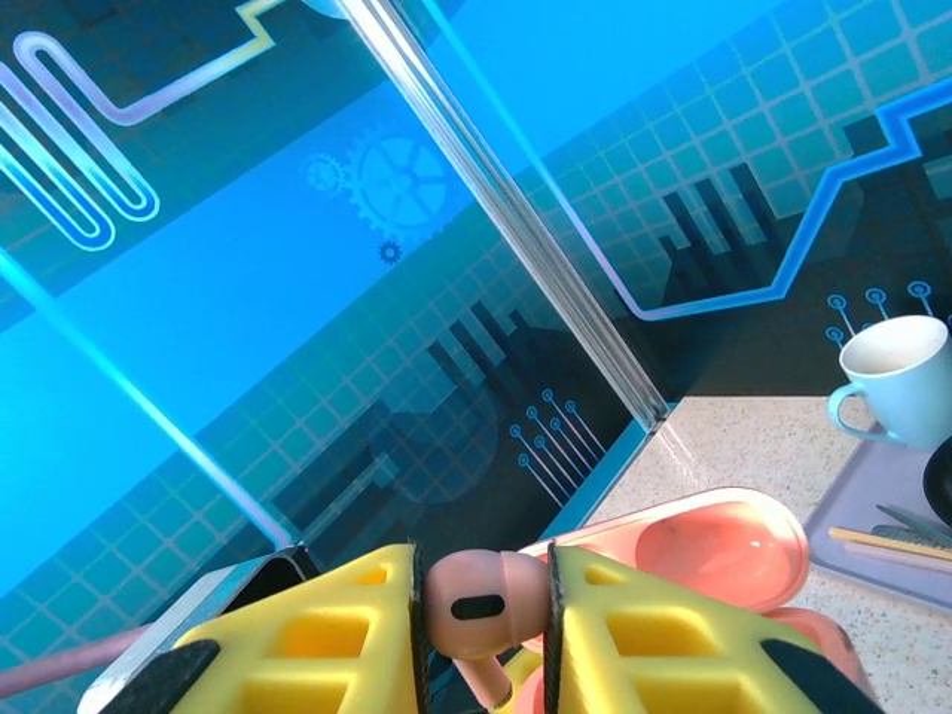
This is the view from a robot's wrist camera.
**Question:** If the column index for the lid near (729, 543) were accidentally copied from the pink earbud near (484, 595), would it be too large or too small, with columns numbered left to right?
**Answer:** too small

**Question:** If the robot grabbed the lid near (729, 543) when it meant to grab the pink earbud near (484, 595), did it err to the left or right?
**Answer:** right

